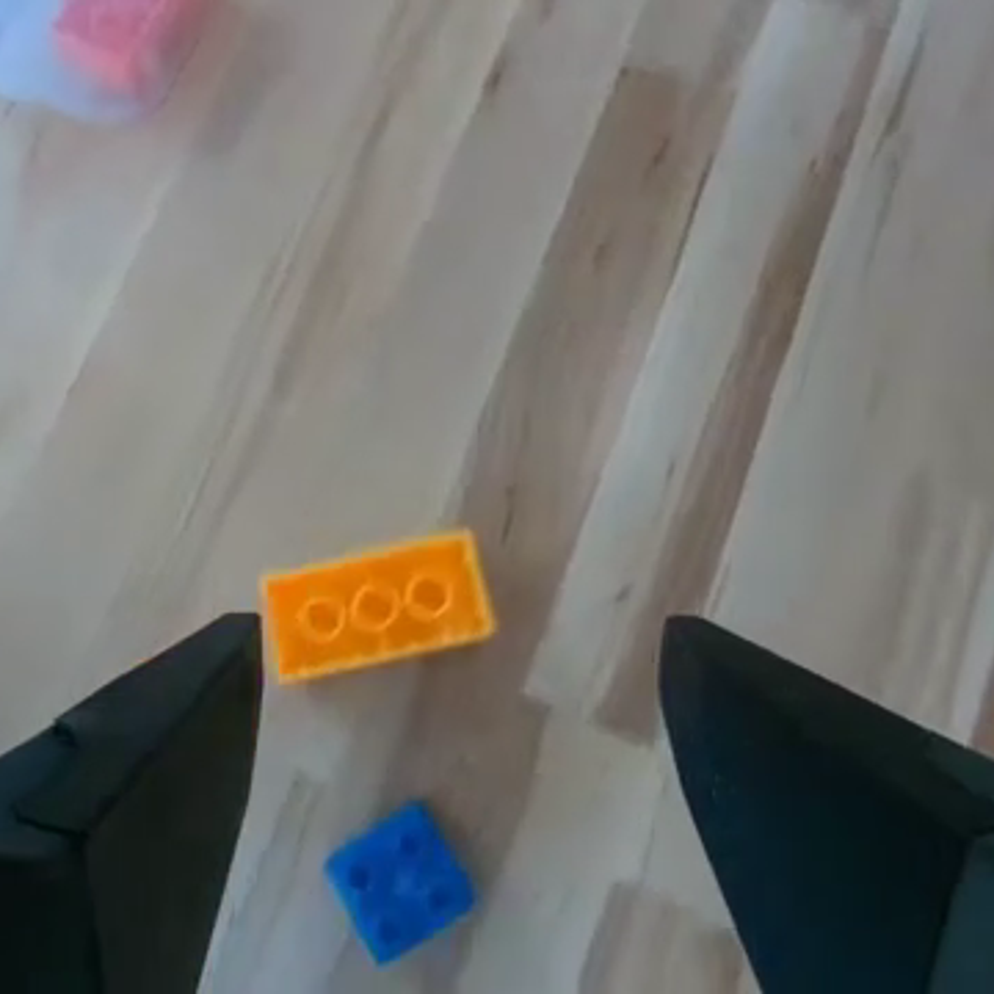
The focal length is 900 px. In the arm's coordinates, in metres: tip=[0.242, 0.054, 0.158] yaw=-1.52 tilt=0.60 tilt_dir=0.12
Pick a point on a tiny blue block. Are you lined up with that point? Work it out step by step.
Tiny blue block: at (404, 882)
Spot straight below the gripper: (459, 706)
Gap right in the picture ≈ -0.016 m
Gap up in the picture ≈ -0.047 m
Picture right, in the arm's axes = (cos(yaw), sin(yaw)) = (cos(-1.52), sin(-1.52)) = (0.051, -0.999)
Picture up, in the arm's axes = (-sin(yaw), cos(yaw)) = (0.999, 0.051)
Move = gap right × picture right + gap up × picture up = -0.016 × (0.051, -0.999) + (-0.047) × (0.999, 0.051) = (-0.048, 0.014) m
New position = tip + move = (0.242, 0.054) + (-0.048, 0.014) = (0.194, 0.068) m
Distance to move = √((-0.048)² + 0.014²) = 0.050 m
Lined up (within 0.02 m)? 0.050 ≥ 0.02, so no
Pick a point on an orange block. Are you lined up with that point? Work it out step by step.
Orange block: at (376, 606)
Spot straight below the gripper: (459, 706)
Gap right in the picture ≈ -0.024 m
Gap up in the picture ≈ 0.028 m
Picture right, in the arm's axes = (cos(yaw), sin(yaw)) = (cos(-1.52), sin(-1.52)) = (0.051, -0.999)
Picture up, in the arm's axes = (-sin(yaw), cos(yaw)) = (0.999, 0.051)
Move = gap right × picture right + gap up × picture up = -0.024 × (0.051, -0.999) + 0.028 × (0.999, 0.051) = (0.027, 0.025) m
New position = tip + move = (0.242, 0.054) + (0.027, 0.025) = (0.269, 0.079) m
Distance to move = √(0.027² + 0.025²) = 0.037 m
Lined up (within 0.02 m)? 0.037 ≥ 0.02, so no
